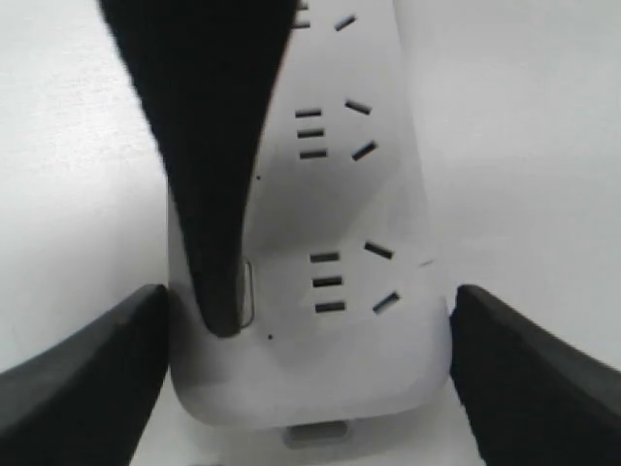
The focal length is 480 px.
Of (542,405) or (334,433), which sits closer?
(542,405)

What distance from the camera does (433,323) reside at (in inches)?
4.46

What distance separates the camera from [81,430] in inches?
2.81

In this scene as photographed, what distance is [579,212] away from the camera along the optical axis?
0.155 metres

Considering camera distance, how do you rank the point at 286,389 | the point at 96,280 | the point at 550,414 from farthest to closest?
the point at 96,280 → the point at 286,389 → the point at 550,414

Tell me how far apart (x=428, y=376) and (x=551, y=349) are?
1.26 inches

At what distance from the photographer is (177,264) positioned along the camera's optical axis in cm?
11.7

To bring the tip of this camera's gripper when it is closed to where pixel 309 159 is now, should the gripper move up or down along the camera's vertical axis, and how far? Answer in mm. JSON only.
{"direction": "up", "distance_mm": 45}

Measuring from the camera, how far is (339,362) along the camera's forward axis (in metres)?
0.111

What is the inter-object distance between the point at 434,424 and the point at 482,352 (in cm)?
5.1

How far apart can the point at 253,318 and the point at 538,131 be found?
116mm

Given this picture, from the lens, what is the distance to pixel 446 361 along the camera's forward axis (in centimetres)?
11.1

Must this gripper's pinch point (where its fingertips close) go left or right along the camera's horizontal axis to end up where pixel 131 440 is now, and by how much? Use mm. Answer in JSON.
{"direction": "left", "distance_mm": 36}

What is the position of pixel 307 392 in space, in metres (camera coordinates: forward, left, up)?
(0.109, 0.000, -0.041)

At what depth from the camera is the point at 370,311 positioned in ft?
0.375

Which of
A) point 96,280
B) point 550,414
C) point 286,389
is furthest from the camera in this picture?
point 96,280

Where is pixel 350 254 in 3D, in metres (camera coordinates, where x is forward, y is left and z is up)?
(0.117, -0.010, -0.011)

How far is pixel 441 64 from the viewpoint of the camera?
0.170 m

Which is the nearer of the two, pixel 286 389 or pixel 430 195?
pixel 286 389

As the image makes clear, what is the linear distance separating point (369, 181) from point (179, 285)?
0.054 m

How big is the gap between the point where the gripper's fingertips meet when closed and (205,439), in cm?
4.8

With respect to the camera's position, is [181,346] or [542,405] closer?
[542,405]

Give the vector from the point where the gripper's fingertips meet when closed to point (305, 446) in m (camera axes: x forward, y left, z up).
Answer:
(0.013, 0.003, -0.033)

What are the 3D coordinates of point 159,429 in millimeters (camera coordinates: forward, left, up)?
(137, 42, -62)

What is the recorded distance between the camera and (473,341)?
0.102 metres
